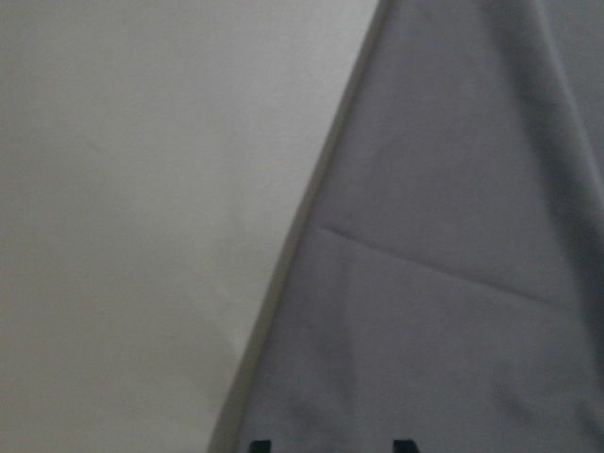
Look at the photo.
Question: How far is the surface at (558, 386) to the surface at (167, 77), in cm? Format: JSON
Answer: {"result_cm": 24.6}

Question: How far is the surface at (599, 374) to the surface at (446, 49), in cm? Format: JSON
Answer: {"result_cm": 19.6}

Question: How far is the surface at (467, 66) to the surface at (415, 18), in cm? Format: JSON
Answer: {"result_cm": 3.7}

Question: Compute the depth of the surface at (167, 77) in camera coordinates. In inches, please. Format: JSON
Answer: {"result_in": 7.0}

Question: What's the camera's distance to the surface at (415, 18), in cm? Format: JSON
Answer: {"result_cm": 21.5}

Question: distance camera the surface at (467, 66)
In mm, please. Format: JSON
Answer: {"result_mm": 225}

